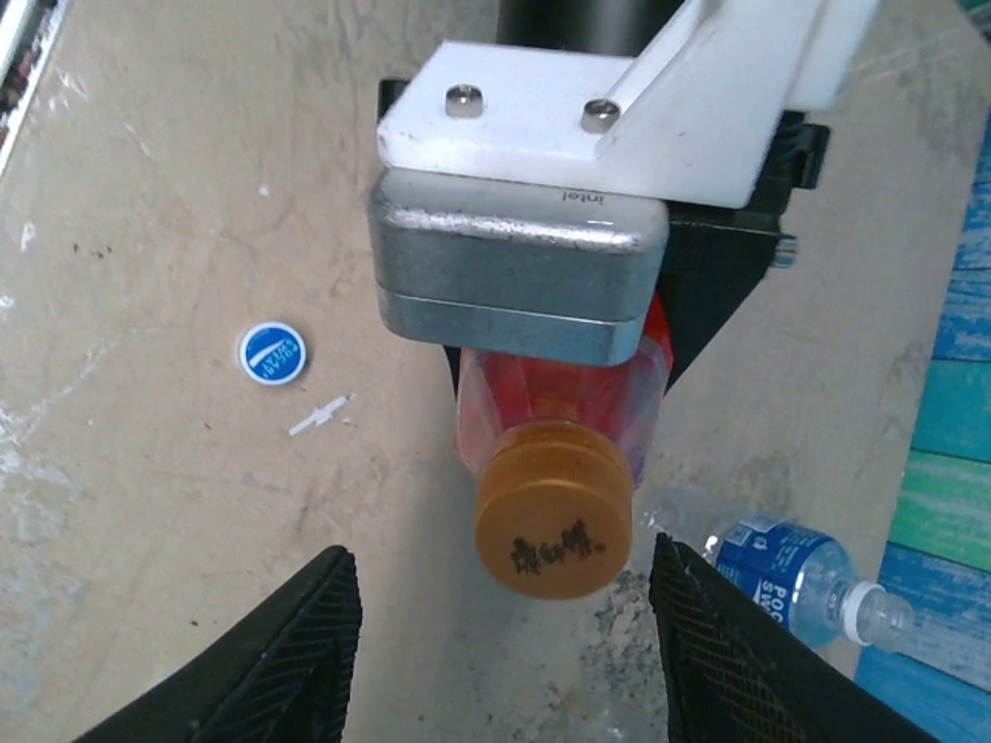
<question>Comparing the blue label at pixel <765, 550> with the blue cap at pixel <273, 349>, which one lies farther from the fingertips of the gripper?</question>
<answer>The blue label.</answer>
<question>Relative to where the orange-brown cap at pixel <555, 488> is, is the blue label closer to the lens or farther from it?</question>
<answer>Farther.</answer>
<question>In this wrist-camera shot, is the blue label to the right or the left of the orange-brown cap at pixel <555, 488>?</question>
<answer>Right.</answer>
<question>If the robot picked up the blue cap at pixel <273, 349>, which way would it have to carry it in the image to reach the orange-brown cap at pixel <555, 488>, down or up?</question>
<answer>Down.</answer>
